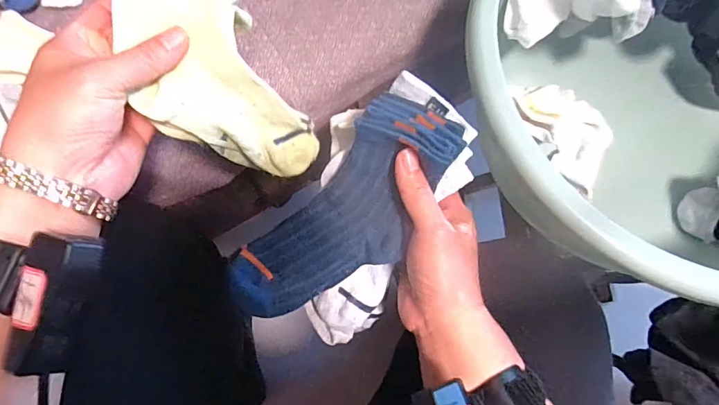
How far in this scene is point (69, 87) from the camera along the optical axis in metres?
0.238

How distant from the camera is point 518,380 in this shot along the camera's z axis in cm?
28.0

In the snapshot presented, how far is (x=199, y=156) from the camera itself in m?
0.431

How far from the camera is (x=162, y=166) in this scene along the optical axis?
0.418 meters

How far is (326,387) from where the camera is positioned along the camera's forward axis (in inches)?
29.71

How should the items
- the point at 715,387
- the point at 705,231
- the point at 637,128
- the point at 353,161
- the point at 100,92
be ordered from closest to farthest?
the point at 100,92
the point at 353,161
the point at 715,387
the point at 705,231
the point at 637,128

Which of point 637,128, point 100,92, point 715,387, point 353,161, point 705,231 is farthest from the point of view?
point 637,128

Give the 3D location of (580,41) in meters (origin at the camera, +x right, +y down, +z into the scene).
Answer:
(0.259, -0.188, 0.520)

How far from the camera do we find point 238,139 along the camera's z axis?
0.317 meters

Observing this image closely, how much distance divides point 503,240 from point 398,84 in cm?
32.3

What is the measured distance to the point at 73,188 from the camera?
0.814ft

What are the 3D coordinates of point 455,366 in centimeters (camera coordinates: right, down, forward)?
(6.4, 10.9, 29.5)

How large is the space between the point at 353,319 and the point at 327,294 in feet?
0.099

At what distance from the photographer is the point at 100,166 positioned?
10.26 inches

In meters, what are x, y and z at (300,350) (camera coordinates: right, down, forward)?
(-0.103, 0.259, 0.777)

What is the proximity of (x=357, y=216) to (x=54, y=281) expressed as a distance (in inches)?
7.56

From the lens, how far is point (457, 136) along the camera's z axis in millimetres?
311

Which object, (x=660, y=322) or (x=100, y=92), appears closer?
(x=100, y=92)

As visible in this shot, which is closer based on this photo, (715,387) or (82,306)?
(82,306)

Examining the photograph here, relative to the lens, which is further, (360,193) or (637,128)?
(637,128)

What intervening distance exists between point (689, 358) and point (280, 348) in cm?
58.6

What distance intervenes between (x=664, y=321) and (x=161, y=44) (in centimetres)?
50.9

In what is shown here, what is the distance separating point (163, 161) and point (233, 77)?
166 millimetres
